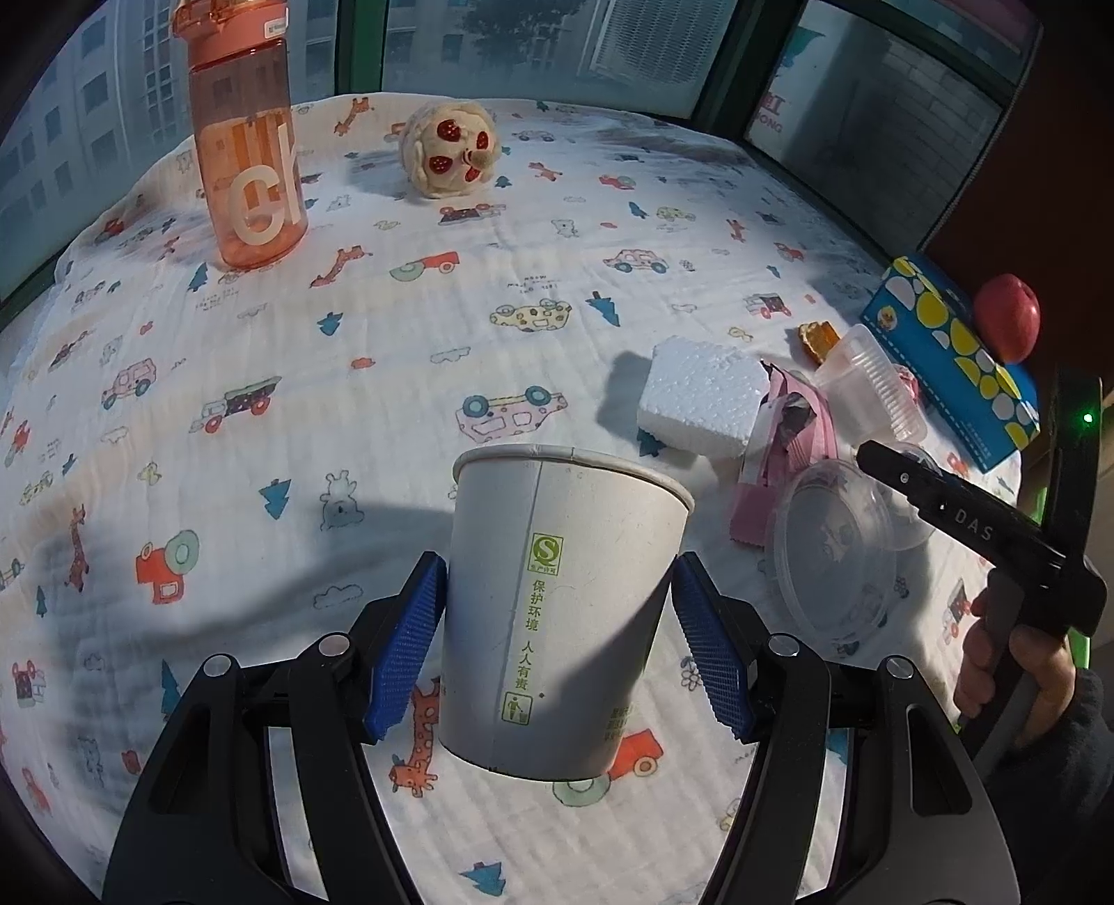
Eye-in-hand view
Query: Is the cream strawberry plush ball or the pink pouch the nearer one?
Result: the pink pouch
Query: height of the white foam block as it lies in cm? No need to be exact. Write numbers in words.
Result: three centimetres
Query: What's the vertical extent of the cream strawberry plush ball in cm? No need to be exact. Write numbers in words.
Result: eight centimetres
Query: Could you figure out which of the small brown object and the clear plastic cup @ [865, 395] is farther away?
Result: the small brown object
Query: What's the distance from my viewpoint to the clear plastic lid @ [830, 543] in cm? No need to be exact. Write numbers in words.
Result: twenty centimetres
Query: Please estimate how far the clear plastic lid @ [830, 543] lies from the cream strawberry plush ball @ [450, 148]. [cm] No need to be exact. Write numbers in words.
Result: thirty-seven centimetres
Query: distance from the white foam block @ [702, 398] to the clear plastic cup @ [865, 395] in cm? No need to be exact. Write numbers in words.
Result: thirteen centimetres
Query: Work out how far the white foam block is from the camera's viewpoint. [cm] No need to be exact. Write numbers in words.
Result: twenty centimetres
